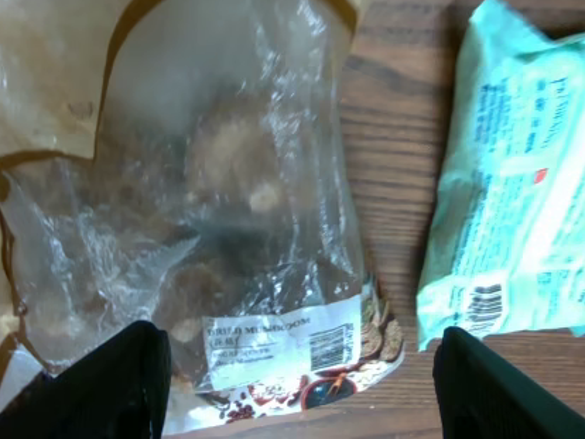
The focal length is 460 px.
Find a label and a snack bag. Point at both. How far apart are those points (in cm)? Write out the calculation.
Label: pixel (304, 340), depth ≈ 14.1 cm
Snack bag: pixel (577, 106), depth ≈ 12.4 cm
Offset across the image ≈ 10.1 cm
Depth offset = 14.1 - 12.4 = 1.7 cm
Straight-line distance = √(offset across the image² + depth offset²) = √(10.1² + 1.7²) = 10.2 cm
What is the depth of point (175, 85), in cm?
10.9
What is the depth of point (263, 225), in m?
0.122
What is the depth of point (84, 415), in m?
0.063
